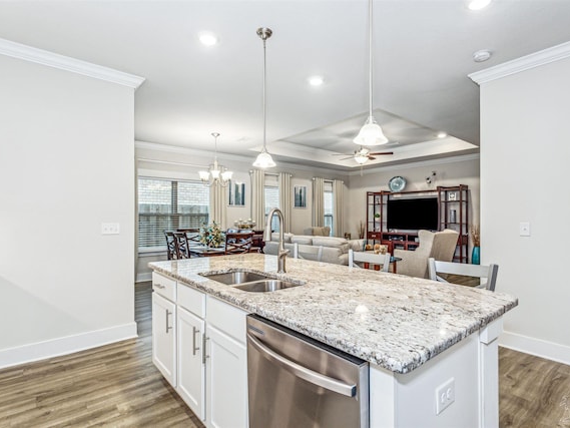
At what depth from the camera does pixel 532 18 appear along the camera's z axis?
225 centimetres

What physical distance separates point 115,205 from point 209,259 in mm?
1274

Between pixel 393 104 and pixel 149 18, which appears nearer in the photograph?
pixel 149 18

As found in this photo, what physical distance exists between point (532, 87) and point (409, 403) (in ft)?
10.6

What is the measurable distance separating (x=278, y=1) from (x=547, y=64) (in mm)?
2483

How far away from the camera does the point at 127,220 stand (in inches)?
132

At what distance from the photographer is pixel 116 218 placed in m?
3.29

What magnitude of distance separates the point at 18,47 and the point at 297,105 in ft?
9.23

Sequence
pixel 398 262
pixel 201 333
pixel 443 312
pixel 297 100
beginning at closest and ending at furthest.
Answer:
pixel 443 312 → pixel 201 333 → pixel 297 100 → pixel 398 262

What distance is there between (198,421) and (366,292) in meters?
1.34

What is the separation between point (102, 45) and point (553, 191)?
163 inches

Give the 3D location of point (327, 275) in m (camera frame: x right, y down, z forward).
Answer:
(0.28, 0.41, 2.08)

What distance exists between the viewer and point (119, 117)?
3.30 m

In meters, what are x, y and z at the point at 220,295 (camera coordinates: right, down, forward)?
(-0.33, 0.42, 1.63)

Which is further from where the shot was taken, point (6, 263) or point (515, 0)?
point (6, 263)

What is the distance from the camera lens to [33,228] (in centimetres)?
287

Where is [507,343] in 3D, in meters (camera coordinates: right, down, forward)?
(2.15, 1.25, 2.96)

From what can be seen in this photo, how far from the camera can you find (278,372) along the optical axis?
124cm

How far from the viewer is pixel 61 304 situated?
298 cm

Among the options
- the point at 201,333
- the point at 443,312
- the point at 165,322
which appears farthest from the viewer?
the point at 165,322

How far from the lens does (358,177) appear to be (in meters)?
9.54

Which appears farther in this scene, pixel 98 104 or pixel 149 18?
pixel 98 104

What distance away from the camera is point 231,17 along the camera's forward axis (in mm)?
2335
